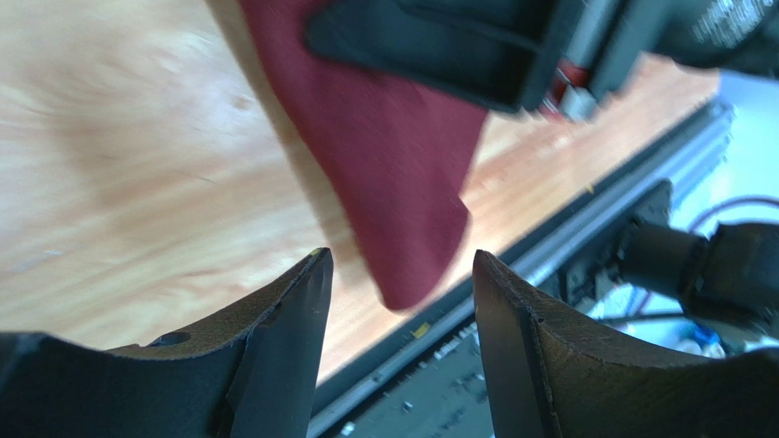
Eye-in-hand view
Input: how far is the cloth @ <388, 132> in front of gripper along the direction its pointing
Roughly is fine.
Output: 5 cm
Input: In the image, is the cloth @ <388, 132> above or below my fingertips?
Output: above
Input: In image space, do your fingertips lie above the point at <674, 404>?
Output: yes
